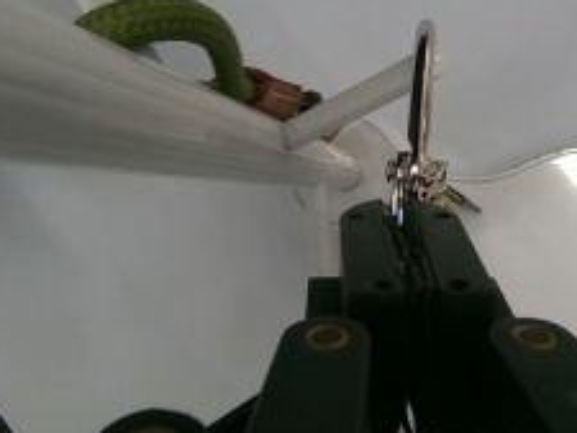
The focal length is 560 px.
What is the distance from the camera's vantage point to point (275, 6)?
29.6cm

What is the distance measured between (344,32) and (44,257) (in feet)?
0.714

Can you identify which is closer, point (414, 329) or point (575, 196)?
point (414, 329)

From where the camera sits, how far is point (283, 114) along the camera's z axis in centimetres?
16.0

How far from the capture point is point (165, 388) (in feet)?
1.069

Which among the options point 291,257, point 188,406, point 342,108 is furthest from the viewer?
point 188,406

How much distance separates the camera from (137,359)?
33.0 centimetres

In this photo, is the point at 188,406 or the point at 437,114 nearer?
the point at 437,114

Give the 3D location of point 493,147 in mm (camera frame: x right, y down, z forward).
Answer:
(101, -34, 266)

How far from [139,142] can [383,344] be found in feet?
0.158

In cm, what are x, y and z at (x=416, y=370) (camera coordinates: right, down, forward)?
(2.0, 2.4, 8.5)

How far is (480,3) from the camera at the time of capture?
0.869 ft

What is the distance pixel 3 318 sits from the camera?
0.356 m

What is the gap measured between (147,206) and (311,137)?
19.6cm

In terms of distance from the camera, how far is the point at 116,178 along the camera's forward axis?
1.079 feet

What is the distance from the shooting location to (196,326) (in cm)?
31.8

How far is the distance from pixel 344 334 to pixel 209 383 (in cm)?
26.2
